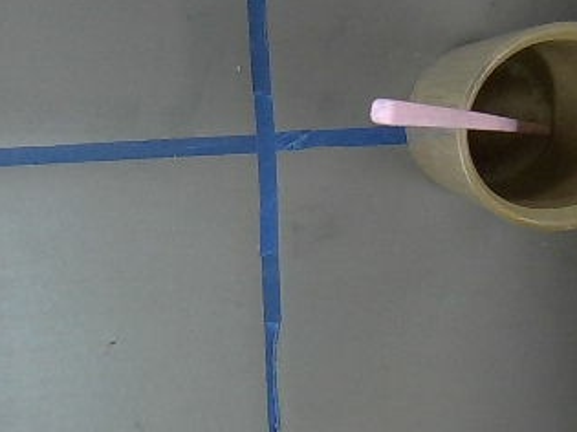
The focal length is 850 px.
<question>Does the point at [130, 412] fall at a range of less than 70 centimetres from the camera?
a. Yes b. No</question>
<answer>a</answer>
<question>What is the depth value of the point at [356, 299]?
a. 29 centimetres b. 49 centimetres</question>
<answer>b</answer>
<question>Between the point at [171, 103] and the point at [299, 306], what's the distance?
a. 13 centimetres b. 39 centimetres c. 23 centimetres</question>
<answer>a</answer>
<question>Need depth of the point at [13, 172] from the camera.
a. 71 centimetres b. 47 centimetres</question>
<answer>b</answer>
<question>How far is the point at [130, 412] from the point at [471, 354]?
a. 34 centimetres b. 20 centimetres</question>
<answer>b</answer>
